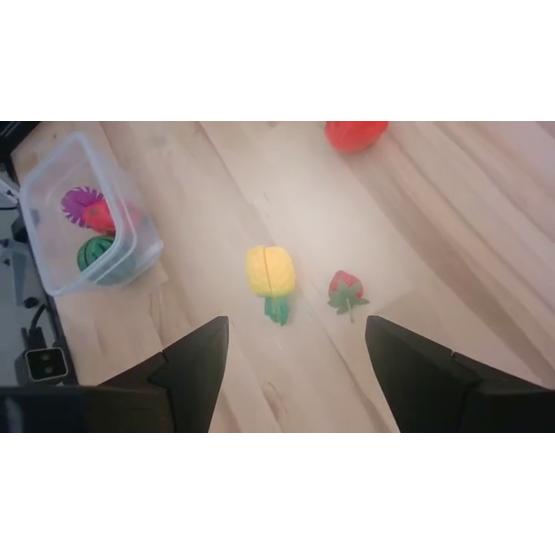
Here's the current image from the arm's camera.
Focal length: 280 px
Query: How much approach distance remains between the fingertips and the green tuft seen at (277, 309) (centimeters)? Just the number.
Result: 15.3
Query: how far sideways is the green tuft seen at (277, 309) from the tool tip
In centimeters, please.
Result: left 0.9
